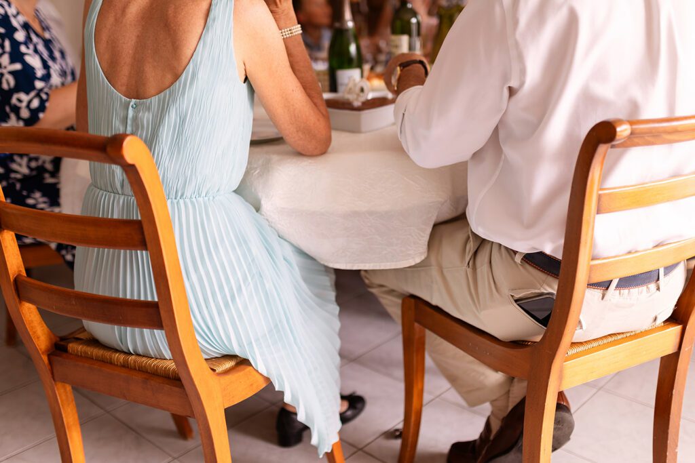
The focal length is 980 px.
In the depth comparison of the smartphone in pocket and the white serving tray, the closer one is the smartphone in pocket.
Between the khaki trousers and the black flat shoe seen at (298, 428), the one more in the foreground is the khaki trousers.
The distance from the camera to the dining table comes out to 2.12 meters.
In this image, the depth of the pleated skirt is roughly 2.03 meters.
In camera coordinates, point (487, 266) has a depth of 2.06 meters.
